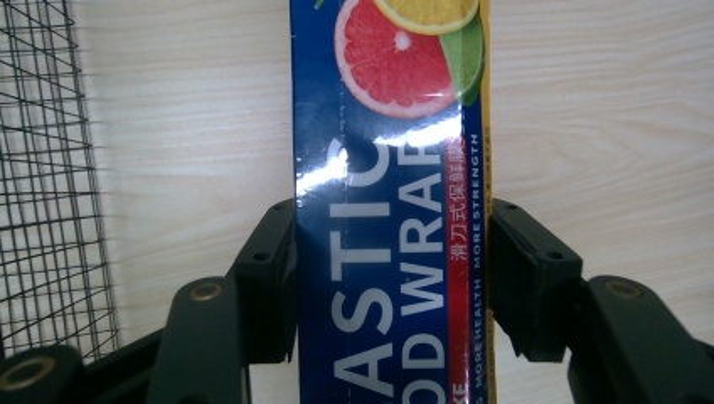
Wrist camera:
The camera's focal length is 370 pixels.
[INFO] pixel of the plastic wrap box: (391,209)
